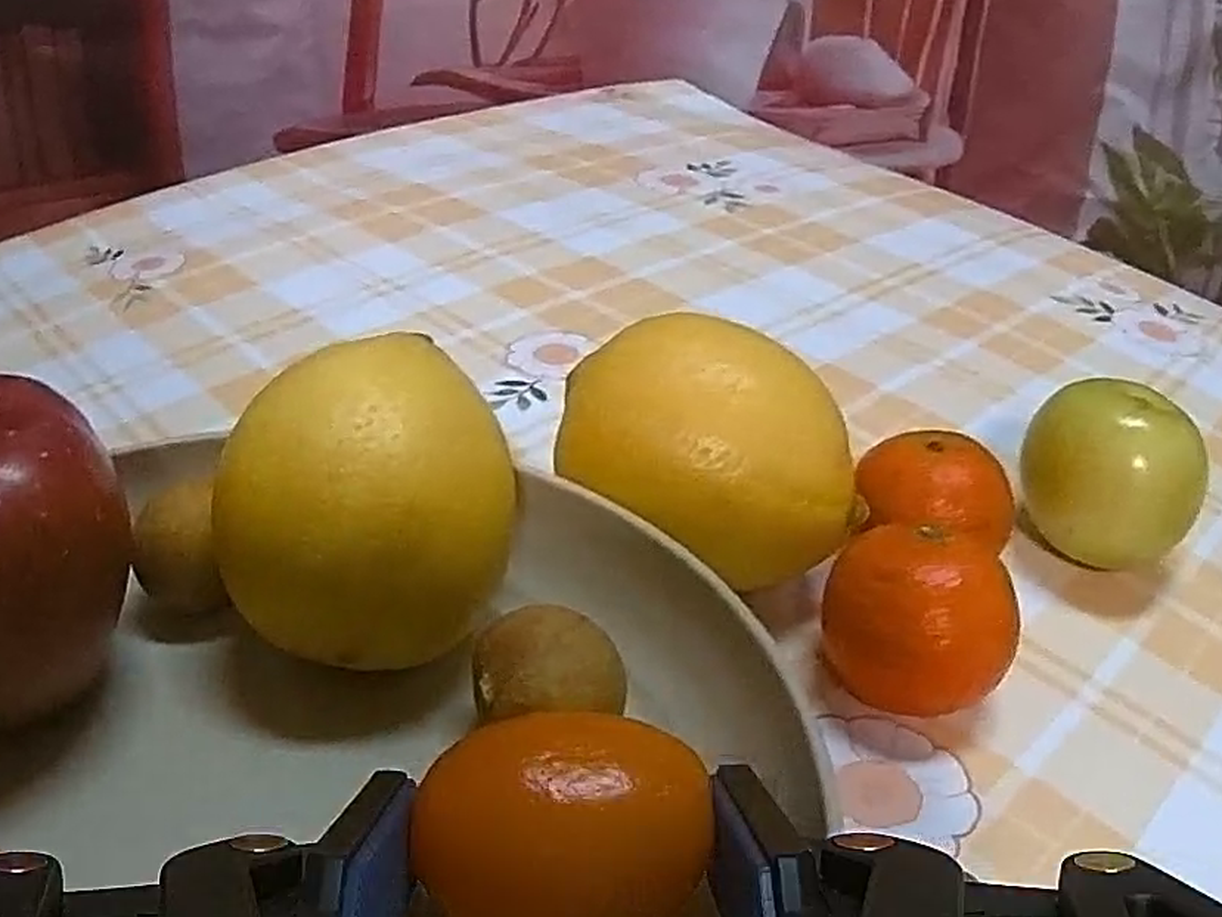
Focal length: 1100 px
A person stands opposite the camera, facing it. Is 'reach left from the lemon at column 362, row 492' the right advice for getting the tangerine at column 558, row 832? yes
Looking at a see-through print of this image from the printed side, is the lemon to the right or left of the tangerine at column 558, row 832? left
